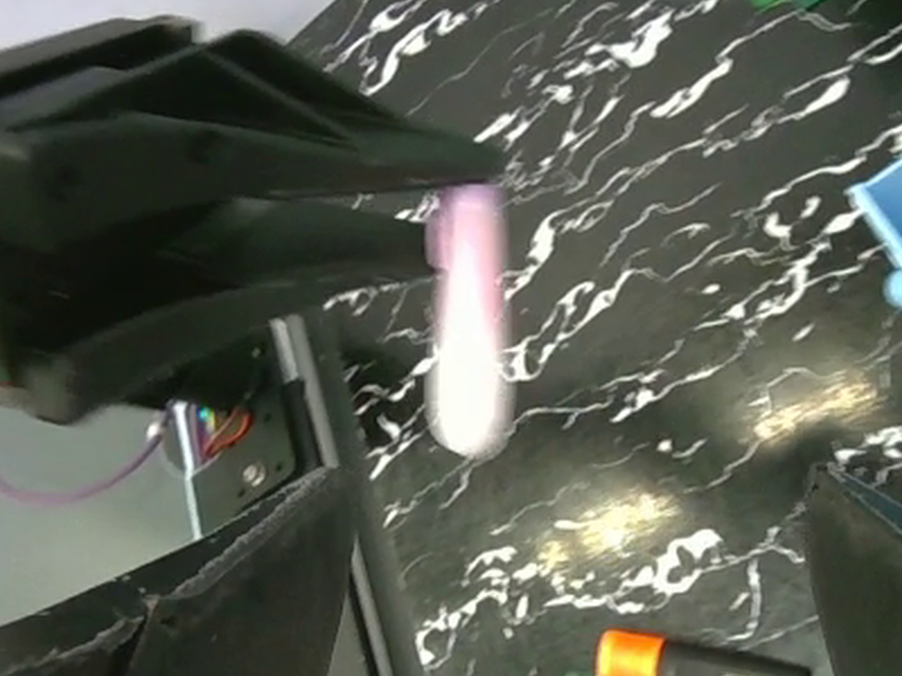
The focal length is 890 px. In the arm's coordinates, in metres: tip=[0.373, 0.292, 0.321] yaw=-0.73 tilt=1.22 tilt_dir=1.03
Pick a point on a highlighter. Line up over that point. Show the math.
Highlighter: pixel (465, 323)
Spot straight below the gripper: (895, 582)
Offset right in the picture ≈ -0.037 m
Offset up in the picture ≈ 0.042 m
Picture right, in the arm's axes = (cos(yaw), sin(yaw)) = (cos(-0.73), sin(-0.73)) = (0.745, -0.667)
Picture up, in the arm's axes = (-sin(yaw), cos(yaw)) = (0.667, 0.745)
Move = offset right · picture right + offset up · picture up = -0.037 · (0.745, -0.667) + 0.042 · (0.667, 0.745) = (0.000, 0.056) m
Goal = tip + move = (0.373, 0.292) + (0.000, 0.056) = (0.373, 0.348) m
Length of the move = √(0.000² + 0.056²) = 0.056 m
Lined up already (within 0.02 m)? 0.056 ≥ 0.02, so no
